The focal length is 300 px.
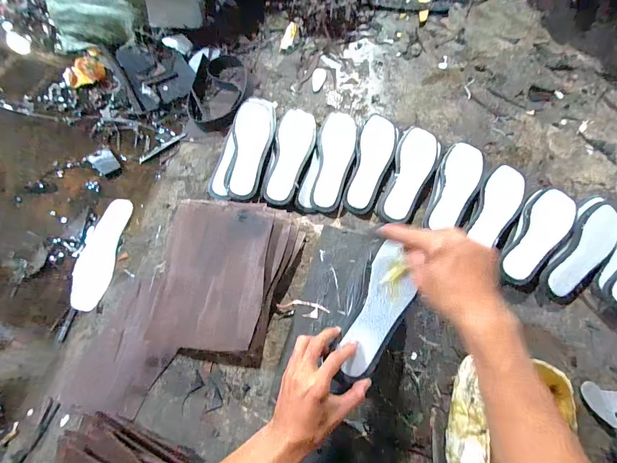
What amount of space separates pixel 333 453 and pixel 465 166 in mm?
607

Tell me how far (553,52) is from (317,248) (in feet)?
2.851

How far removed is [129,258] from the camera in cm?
63.8

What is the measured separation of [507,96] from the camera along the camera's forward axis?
777 mm

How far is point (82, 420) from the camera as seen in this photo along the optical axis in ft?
1.648

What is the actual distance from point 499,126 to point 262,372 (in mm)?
782

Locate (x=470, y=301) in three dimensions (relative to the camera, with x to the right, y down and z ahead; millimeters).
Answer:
(162, 70, 301)

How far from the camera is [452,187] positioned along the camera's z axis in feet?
2.104

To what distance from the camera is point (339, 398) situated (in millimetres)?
371

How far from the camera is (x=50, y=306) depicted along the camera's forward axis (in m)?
0.625

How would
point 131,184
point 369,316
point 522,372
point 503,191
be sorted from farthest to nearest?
1. point 131,184
2. point 503,191
3. point 369,316
4. point 522,372

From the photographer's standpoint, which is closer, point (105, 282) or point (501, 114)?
point (105, 282)

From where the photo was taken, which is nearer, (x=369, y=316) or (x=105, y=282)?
(x=369, y=316)

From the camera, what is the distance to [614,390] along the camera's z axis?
0.531m

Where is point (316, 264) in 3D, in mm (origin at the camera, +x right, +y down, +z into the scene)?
(15, 66, 605)

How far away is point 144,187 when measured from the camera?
0.709m

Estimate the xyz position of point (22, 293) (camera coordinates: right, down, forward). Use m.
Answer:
(-0.598, 0.129, 0.631)

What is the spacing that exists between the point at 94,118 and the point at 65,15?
1.030 ft

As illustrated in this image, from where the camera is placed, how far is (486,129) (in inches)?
28.99

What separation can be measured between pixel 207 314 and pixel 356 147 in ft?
1.492

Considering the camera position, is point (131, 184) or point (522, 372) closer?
point (522, 372)

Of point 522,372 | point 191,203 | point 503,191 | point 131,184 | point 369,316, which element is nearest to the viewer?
point 522,372

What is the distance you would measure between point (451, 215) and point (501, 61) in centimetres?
52.8
